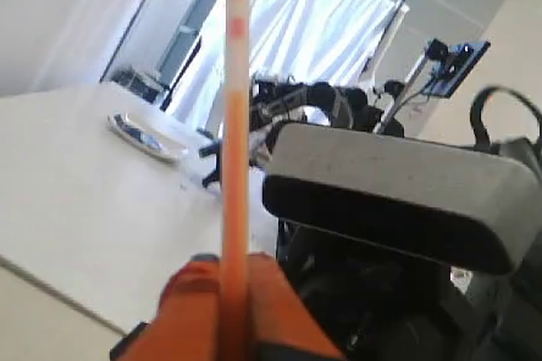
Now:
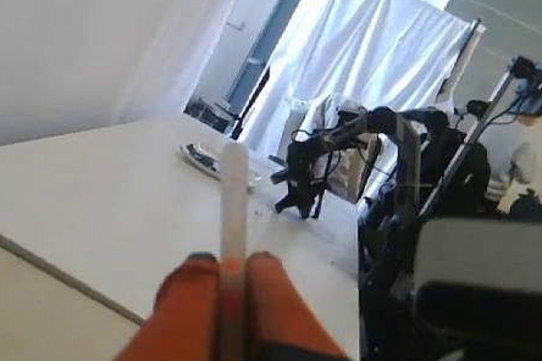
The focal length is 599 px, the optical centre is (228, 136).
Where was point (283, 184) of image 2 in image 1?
[211, 158]
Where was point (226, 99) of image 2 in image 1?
[157, 68]
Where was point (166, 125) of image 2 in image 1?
[95, 93]
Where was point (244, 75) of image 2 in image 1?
[176, 43]
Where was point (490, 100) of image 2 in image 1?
[405, 81]
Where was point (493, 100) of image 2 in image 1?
[409, 81]
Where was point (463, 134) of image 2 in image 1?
[380, 113]
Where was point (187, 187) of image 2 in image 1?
[113, 156]
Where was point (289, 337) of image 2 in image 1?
on the gripper
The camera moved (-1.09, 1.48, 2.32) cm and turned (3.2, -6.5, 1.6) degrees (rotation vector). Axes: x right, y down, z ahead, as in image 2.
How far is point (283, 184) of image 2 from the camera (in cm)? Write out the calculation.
Same point in image 1: (211, 158)
Lens distortion: small
Without the rotation = (211, 158) rotated by (-3.2, 6.5, -1.6) degrees = (280, 191)
Shift in y = 191 - 184 = 7 px, too small to triangulate
Depth by eye ~ 206.3 cm
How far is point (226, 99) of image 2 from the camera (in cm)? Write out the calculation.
Same point in image 1: (157, 68)
Lens distortion: small
Without the rotation = (157, 68) rotated by (-3.2, 6.5, -1.6) degrees = (224, 103)
Shift in y = 103 - 99 = 4 px, too small to triangulate
Depth by eye ~ 534.2 cm
